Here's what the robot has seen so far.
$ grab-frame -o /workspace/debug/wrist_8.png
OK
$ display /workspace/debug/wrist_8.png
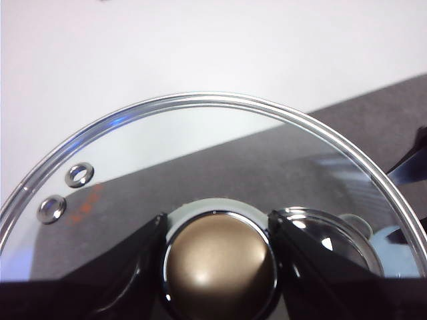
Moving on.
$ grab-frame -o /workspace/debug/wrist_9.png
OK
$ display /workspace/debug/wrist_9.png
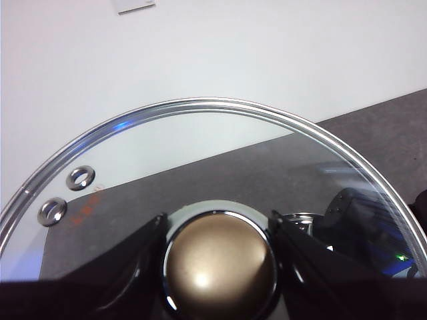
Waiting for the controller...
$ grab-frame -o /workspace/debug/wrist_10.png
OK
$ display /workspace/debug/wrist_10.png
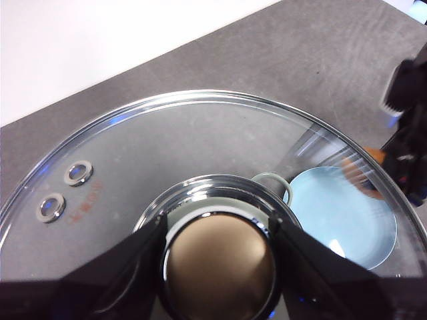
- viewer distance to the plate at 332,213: 55.7 cm
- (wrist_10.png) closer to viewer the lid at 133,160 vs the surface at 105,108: the lid at 133,160
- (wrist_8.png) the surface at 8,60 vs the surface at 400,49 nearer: the surface at 8,60
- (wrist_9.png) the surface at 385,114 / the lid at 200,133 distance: 64.8 cm
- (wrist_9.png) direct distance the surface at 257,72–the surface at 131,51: 35.9 cm
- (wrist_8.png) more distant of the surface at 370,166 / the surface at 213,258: the surface at 370,166
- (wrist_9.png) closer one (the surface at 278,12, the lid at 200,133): the surface at 278,12
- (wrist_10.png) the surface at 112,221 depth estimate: 52.8 cm
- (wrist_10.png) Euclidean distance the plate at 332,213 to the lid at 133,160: 38.5 cm
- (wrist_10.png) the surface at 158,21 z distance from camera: 73.7 cm
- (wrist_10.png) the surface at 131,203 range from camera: 54.7 cm
